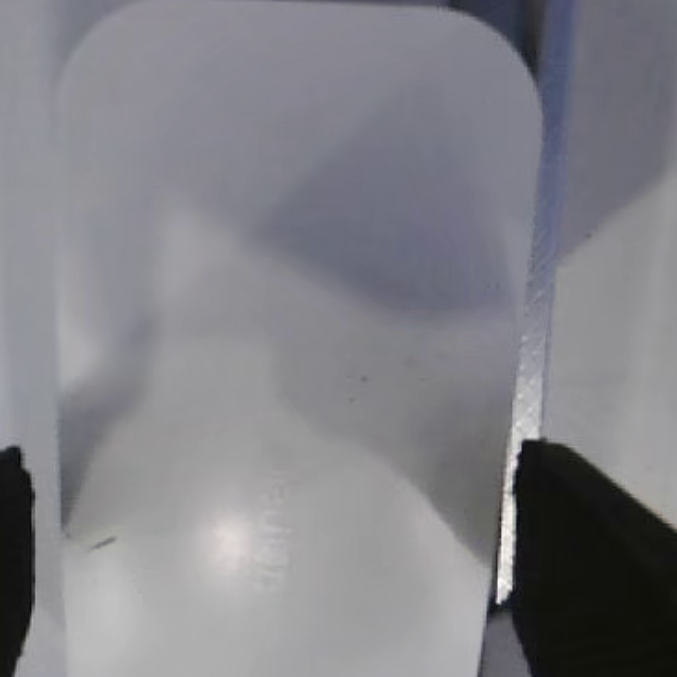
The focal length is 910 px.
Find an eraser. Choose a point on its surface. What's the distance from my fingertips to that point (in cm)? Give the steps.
Where the fingertips would meet: at (267, 502), depth: about 12.1 cm
Eraser: at (291, 272), depth: about 12.4 cm
Ahead = object depth - fingertip depth = 12.4 - 12.1 = 0.3 cm
Right of the fingertips: about 0.3 cm
Down from the fingertips: about -3.1 cm
Straight-line distance = sqrt(ahead^2 + right^2 + down^2) = sqrt(0.3^2 + 0.3^2 + (-3.1)^2) = 3.1 cm
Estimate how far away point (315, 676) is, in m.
0.145
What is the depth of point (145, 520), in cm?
13.7
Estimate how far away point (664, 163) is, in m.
0.150
